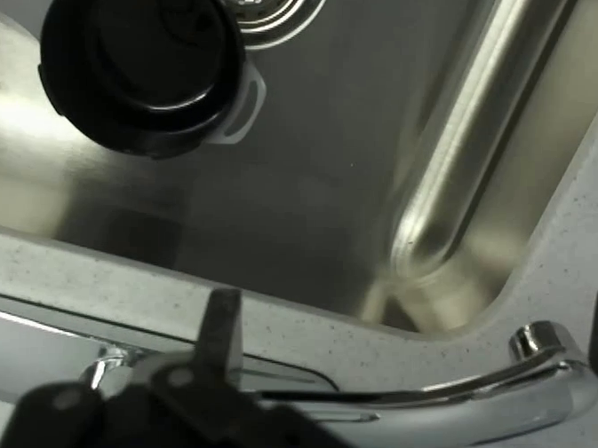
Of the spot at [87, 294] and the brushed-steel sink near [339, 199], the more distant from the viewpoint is the brushed-steel sink near [339, 199].
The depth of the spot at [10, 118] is 45 cm.
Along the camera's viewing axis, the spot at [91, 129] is 39 cm out.
